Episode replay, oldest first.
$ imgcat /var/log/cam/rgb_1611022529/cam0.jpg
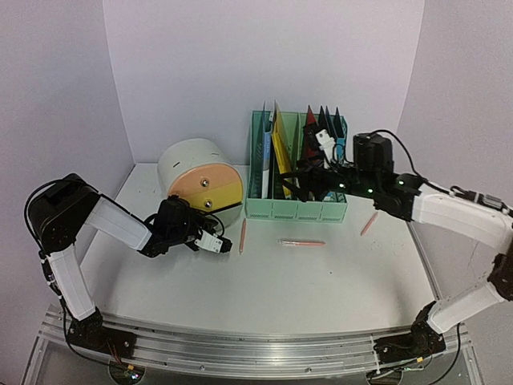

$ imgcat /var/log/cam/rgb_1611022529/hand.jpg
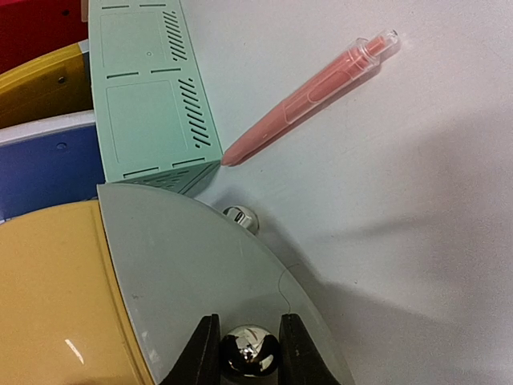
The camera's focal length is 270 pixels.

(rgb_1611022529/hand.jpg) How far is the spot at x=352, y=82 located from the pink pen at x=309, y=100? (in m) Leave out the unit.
0.020
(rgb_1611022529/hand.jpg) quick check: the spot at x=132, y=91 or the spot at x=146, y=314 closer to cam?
spot at x=146, y=314
